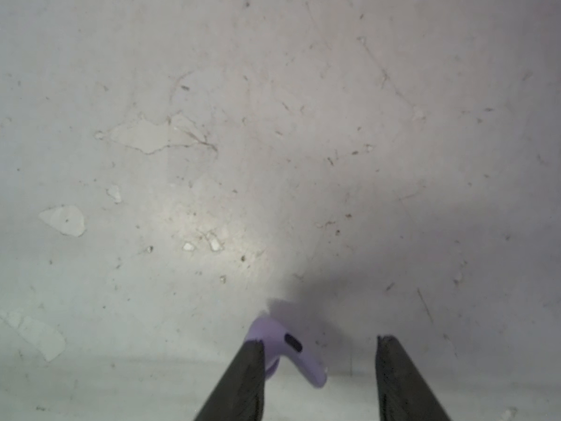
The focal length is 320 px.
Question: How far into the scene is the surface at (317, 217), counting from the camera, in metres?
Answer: About 0.108 m

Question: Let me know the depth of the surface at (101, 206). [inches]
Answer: About 4.9 in

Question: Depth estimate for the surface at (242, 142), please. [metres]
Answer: About 0.108 m

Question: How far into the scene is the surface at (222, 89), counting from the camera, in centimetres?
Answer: About 10.5 cm

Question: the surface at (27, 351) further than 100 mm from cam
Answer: Yes

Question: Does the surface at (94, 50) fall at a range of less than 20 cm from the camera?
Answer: Yes

